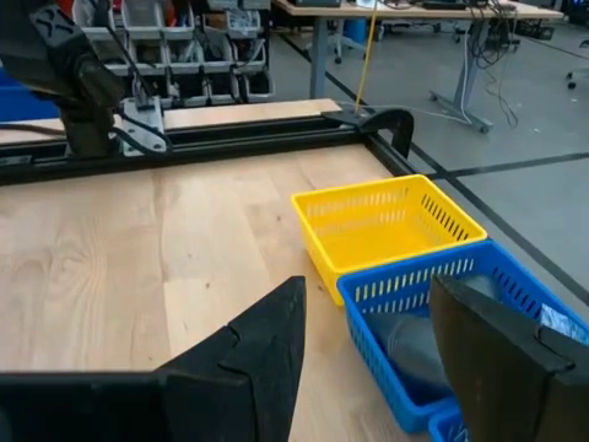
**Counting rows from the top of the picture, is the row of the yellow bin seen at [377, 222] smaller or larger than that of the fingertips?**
The row number is smaller for the yellow bin seen at [377, 222].

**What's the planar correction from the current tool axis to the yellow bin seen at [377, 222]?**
It's 42 mm right and 95 mm down.

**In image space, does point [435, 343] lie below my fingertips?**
Yes.

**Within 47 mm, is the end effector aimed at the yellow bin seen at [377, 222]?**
No.

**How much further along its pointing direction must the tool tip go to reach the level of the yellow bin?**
Estimated 309 mm.

